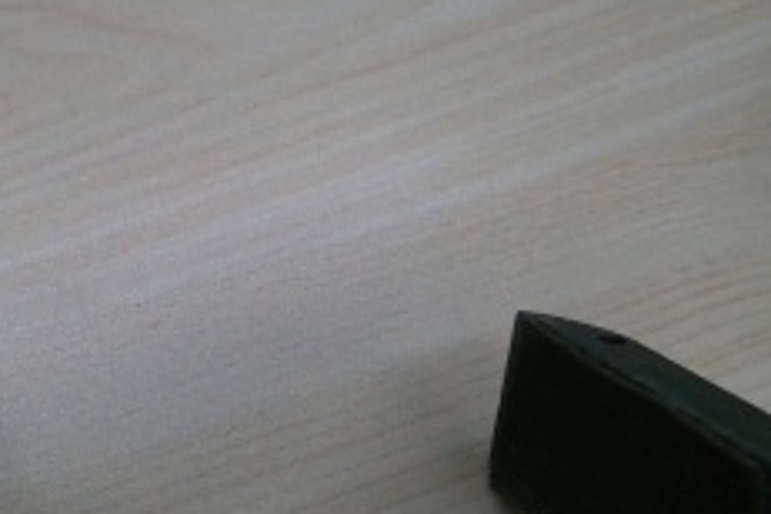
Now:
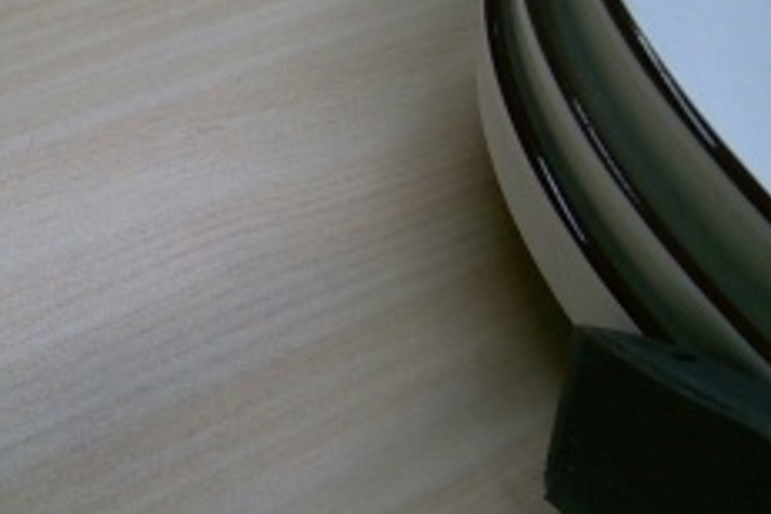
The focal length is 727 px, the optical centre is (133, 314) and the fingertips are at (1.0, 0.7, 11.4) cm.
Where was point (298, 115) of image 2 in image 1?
out of view
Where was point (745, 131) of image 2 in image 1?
out of view
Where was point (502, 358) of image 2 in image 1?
out of view
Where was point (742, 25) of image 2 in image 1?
out of view
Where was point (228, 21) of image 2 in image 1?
[686, 51]
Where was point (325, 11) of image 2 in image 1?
out of view
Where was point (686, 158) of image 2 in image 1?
out of view
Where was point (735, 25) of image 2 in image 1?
out of view
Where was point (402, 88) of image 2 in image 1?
out of view
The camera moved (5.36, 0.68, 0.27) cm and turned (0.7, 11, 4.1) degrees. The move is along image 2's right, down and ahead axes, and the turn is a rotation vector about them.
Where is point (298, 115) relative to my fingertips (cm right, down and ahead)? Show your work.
Match in image 1: out of view, so can't triangulate
Estimated depth ≈ 14.2 cm
Right of the camera = (x - centre x) * depth / focal length = (298 - 133) * 14.2 / 727 = 3.2 cm
Down from the camera = (y - centre y) * depth / focal length = (115 - 314) * 14.2 / 727 = -3.9 cm
Offset = (right, down, depth) - fingertips = (3.2, -3.9, 14.2) - (1.0, 0.7, 11.4) = (2.2, -4.6, 2.8) cm
Between the fingers? no
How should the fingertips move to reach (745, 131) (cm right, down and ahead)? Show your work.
Match in image 1: out of view, so can't triangulate
Estimated depth ≈ 13.2 cm
Right of the camera = (x - centre x) * depth / focal length = (745 - 133) * 13.2 / 727 = 11.1 cm
Down from the camera = (y - centre y) * depth / focal length = (131 - 314) * 13.2 / 727 = -3.3 cm
Offset = (right, down, depth) - fingertips = (11.1, -3.3, 13.2) - (1.0, 0.7, 11.4) = (10.1, -4.0, 1.8) cm
Between the fingers? no
